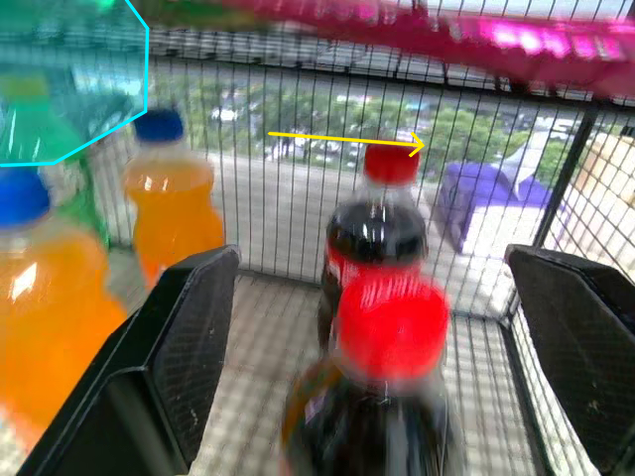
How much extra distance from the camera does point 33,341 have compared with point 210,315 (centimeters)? 7.7
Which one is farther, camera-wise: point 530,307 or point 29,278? point 29,278
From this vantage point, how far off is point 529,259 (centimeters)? 9.3
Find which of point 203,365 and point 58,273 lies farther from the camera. point 58,273
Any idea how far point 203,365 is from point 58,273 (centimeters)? 11.7
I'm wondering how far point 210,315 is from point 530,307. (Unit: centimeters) 7.4
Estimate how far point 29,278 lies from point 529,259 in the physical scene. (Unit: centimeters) 17.4
